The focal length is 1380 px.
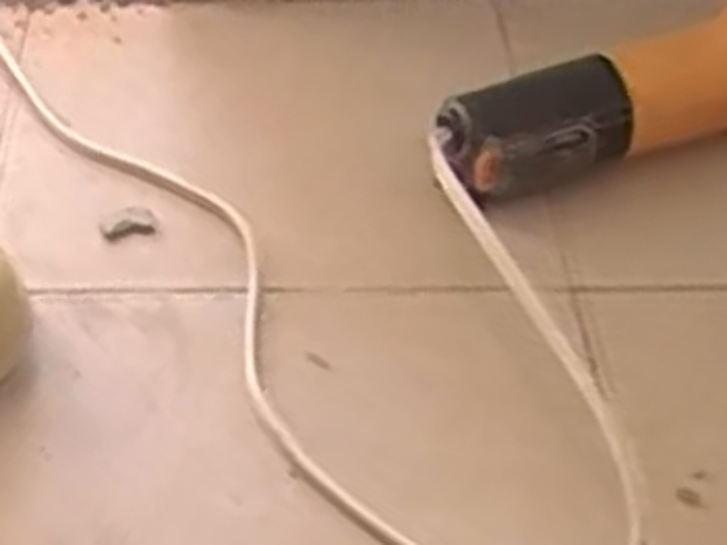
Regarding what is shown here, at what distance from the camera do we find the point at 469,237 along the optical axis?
660 millimetres

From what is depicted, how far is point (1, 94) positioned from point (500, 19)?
31.3 cm

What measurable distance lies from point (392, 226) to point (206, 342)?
11.7 centimetres

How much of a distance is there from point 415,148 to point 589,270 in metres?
0.108

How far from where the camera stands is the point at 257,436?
0.593 metres

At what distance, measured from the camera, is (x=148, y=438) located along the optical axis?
1.963 ft

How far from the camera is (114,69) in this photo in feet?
2.719

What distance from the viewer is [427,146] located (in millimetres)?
705

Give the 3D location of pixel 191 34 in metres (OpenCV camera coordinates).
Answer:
(-0.108, -0.149, 0.859)

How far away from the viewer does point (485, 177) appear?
0.705 m

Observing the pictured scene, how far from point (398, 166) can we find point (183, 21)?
0.223 metres

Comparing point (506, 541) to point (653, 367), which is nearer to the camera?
point (506, 541)

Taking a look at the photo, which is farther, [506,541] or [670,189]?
[670,189]

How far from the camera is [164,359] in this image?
634 mm

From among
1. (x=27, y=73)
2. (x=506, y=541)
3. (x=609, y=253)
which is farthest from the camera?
(x=27, y=73)

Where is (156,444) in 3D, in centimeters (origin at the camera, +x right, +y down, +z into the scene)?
(-9.1, 7.5, 59.4)

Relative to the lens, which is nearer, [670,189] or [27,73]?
[670,189]

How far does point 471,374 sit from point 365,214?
0.134 m

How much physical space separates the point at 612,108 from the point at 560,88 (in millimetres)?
28

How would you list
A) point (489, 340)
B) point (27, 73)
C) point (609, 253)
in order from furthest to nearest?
point (27, 73)
point (609, 253)
point (489, 340)

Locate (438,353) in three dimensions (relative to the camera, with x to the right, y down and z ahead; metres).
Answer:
(0.033, 0.036, 0.622)

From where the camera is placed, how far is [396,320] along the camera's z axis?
25.58 inches

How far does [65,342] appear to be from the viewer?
25.22 inches
